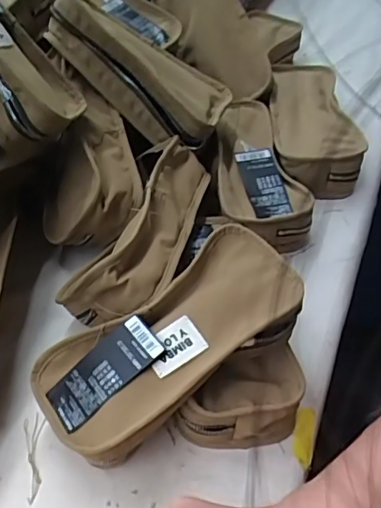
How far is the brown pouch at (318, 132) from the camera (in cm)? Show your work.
Endpoints: (280, 65), (344, 198)
Actual span ≈ 16.5 cm
Span in the image = √((344 - 280)² + (198 - 65)²) = 148 px
Focal length ≈ 520 px
Distance from the camera = focal length · actual span / span in the image = 520 · 16.5 / 148 = 58.0 cm
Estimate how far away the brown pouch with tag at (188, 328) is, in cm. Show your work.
Endpoints: (30, 380), (305, 380)
Actual span ≈ 18.7 cm
Span in the image = 305 - 30 = 275 px
Distance from the camera = focal length · actual span / span in the image = 520 · 18.7 / 275 = 35.4 cm
